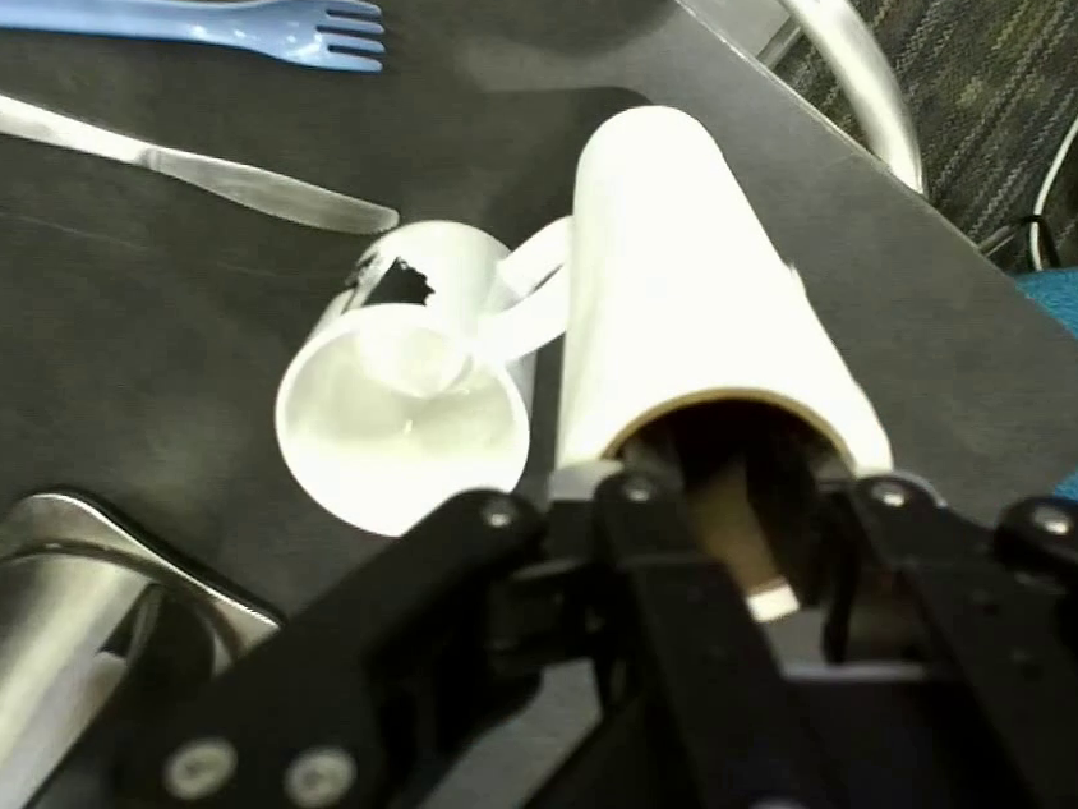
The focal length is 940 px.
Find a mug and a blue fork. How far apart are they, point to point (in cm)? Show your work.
Mug: at (405, 391), depth: about 38.9 cm
Blue fork: at (314, 31), depth: about 36.0 cm
Difference in the image plane: about 14.3 cm
Depth difference = 38.9 - 36.0 = 2.9 cm
Total distance = sqrt(difference in the image plane^2 + depth difference^2) = sqrt(14.3^2 + 2.9^2) = 14.6 cm
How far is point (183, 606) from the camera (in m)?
0.40
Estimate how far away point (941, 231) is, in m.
0.39
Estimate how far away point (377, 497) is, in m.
0.33
